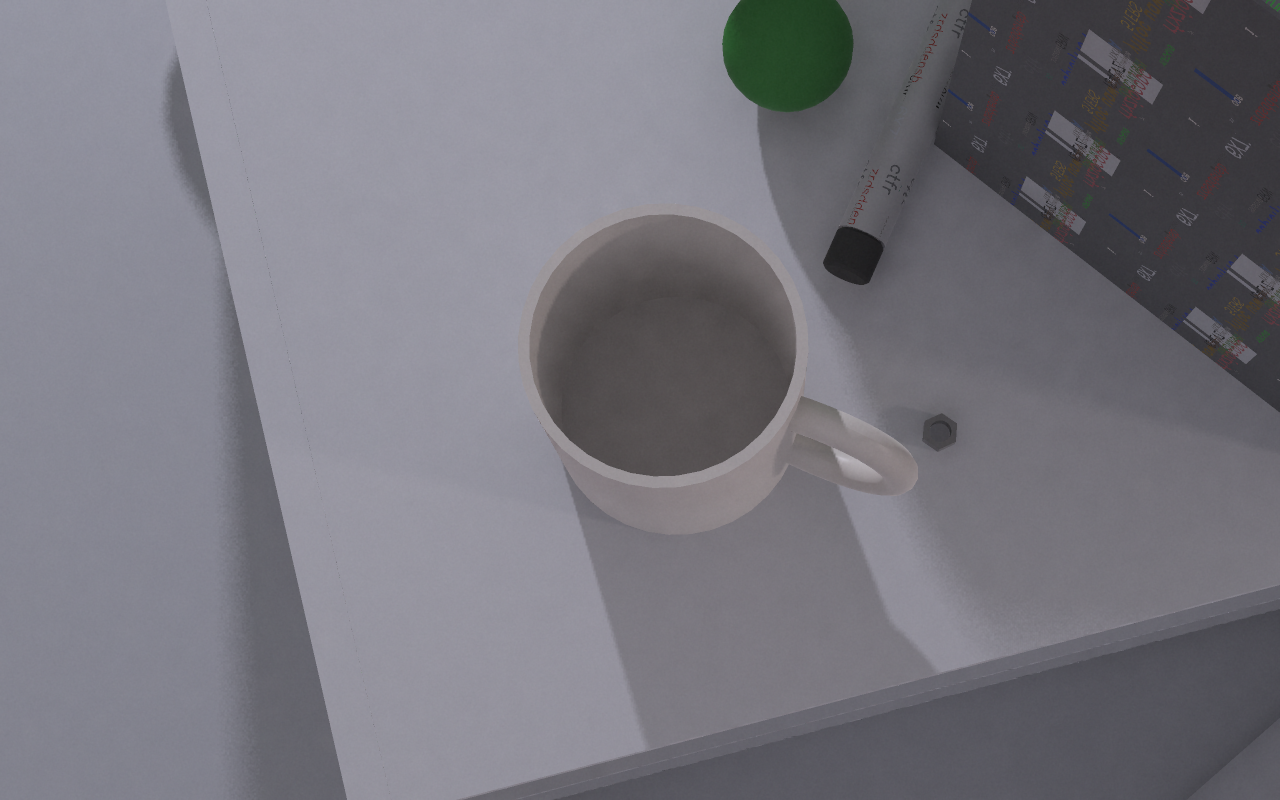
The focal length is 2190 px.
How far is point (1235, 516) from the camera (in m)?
0.65
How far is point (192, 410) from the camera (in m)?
0.97
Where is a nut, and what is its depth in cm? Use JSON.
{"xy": [947, 423], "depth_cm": 65.6}
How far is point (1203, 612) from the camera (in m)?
0.78
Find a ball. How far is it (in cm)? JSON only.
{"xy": [787, 51], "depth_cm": 64.5}
